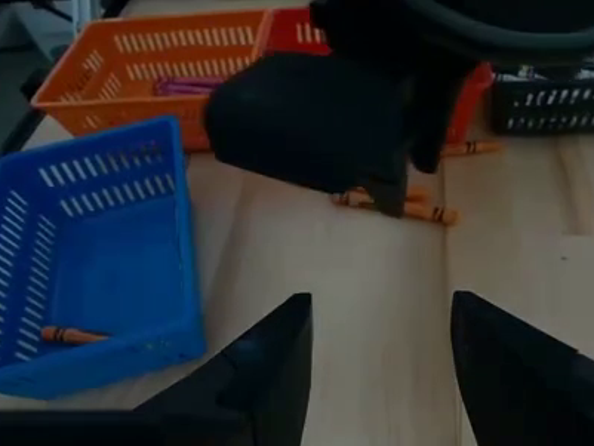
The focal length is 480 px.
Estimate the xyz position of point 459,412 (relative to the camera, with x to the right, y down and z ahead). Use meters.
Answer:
(0.077, 0.090, 0.219)

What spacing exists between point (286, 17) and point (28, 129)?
23.5 cm

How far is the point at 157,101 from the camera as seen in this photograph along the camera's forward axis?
1.062ft

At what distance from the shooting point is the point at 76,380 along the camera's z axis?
238mm

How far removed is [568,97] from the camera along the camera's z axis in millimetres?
289

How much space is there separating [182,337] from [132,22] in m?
0.29

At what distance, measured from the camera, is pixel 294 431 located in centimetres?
8.5

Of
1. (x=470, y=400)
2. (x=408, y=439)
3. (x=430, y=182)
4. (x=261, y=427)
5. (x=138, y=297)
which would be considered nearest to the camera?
(x=261, y=427)

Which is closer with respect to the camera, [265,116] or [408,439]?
[265,116]

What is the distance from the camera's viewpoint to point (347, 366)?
0.24m

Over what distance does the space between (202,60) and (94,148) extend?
0.468 feet

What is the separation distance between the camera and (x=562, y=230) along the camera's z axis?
0.27 m

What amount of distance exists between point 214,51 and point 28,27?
6.005 feet

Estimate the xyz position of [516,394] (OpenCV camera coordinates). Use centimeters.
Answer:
(3.4, 2.7, 7.2)

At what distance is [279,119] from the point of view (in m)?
0.15

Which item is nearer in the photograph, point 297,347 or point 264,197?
point 297,347

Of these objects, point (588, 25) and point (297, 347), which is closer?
point (297, 347)

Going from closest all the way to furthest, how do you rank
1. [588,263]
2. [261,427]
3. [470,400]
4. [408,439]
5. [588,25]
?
[261,427] → [470,400] → [588,25] → [408,439] → [588,263]

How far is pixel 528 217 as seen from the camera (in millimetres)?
284

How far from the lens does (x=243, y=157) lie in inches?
6.30

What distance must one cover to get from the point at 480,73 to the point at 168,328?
22.9 cm

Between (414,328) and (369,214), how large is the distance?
0.08 metres

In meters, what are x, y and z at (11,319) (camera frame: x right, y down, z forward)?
(-0.150, 0.051, 0.264)
